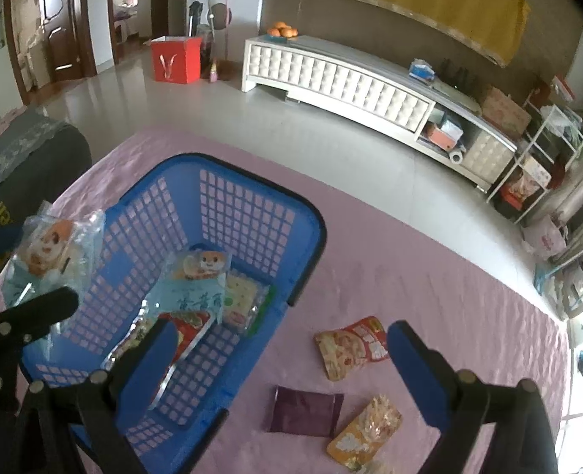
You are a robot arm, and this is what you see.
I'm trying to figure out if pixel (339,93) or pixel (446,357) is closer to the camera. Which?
Pixel (446,357)
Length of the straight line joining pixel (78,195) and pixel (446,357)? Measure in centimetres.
Around 62.1 cm
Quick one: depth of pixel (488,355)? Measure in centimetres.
Around 28.1 cm
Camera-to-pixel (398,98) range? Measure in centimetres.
Around 113.6 cm
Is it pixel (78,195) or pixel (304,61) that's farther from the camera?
Pixel (304,61)
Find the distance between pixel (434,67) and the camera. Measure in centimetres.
Around 111.6 cm
